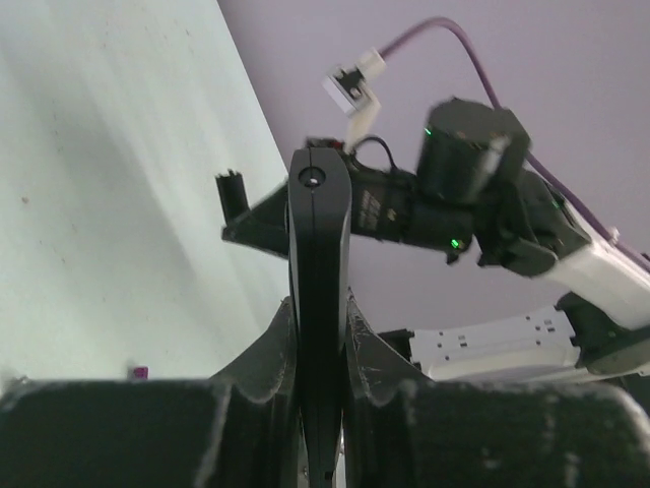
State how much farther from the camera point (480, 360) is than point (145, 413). 45.0cm, approximately.
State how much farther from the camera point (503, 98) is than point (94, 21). 30.7cm, approximately.
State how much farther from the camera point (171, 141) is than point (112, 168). 9.7cm, approximately.
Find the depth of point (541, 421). 3.9cm from the camera.
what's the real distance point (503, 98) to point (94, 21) It's about 62.6cm.
